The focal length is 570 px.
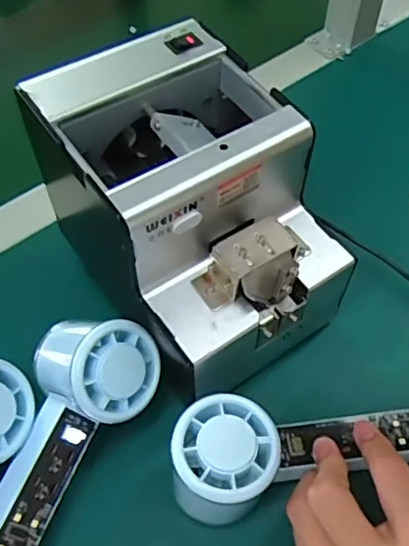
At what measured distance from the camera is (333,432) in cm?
33.1

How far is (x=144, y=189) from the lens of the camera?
0.956ft

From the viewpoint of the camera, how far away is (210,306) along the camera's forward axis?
0.328 m

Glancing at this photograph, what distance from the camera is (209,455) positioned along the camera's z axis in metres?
0.300

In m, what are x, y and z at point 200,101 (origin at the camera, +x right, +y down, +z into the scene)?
(-0.002, -0.111, 0.371)

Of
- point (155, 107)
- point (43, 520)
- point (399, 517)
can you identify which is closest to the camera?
point (399, 517)

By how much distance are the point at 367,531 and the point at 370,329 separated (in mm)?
163

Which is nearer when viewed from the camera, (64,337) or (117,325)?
(117,325)

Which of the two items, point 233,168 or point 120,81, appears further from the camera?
point 120,81

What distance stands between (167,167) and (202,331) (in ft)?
0.302

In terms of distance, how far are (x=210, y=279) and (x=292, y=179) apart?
8.7 centimetres

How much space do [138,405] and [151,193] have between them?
0.128m

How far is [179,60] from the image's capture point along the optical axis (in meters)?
0.346

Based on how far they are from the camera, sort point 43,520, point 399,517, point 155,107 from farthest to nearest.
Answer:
1. point 155,107
2. point 43,520
3. point 399,517

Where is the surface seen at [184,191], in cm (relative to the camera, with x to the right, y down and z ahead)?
(-0.9, -4.2, 29.4)

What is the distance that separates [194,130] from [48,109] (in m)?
0.086

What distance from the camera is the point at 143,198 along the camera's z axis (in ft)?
0.947

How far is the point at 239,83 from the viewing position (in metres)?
0.353

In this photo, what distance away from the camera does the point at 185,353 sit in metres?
0.313

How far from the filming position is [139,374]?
340 mm

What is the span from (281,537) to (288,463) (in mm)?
49

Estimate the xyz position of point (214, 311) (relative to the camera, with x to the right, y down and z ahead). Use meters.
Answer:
(0.006, 0.022, 0.326)

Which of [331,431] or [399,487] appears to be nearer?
[399,487]
